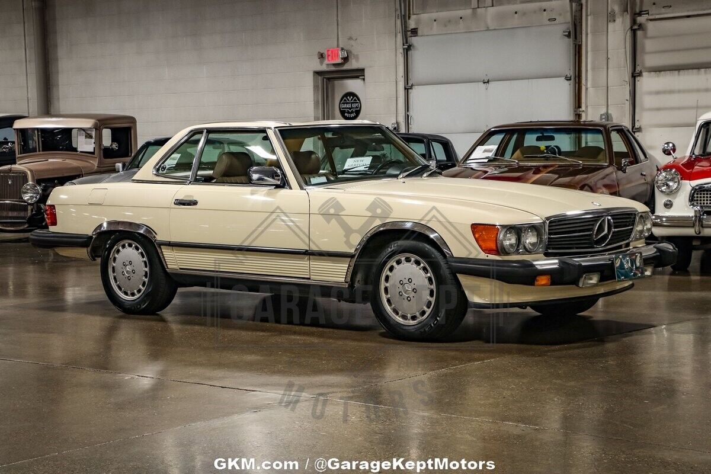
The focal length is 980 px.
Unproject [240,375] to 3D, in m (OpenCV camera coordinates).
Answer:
(-0.66, 0.79, 5.56)

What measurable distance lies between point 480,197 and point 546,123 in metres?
4.43

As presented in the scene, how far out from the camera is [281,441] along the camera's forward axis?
420cm

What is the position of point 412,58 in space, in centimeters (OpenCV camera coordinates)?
(107, -334, 1822)

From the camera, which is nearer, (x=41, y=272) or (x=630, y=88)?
(x=41, y=272)

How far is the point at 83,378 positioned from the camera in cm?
559

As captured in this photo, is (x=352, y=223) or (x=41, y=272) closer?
(x=352, y=223)

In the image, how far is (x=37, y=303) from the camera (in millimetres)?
8523

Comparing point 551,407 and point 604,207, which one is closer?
point 551,407

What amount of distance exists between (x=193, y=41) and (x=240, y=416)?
16989 millimetres

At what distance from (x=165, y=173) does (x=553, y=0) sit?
10.9 metres

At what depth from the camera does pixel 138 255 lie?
7684 mm

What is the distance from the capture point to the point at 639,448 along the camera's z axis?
13.3ft

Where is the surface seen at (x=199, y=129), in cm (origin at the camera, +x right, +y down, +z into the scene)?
(-123, -85, 769)

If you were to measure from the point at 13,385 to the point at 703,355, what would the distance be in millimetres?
4054

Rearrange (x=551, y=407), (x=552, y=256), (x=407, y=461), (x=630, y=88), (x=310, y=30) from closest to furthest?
1. (x=407, y=461)
2. (x=551, y=407)
3. (x=552, y=256)
4. (x=630, y=88)
5. (x=310, y=30)

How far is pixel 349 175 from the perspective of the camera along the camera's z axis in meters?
7.17

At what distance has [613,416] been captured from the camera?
15.0 feet

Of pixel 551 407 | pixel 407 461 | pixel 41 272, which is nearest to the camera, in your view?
pixel 407 461

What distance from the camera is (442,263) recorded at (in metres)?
6.21

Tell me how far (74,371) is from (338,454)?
2.38m

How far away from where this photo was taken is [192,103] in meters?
20.8

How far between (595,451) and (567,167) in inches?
235
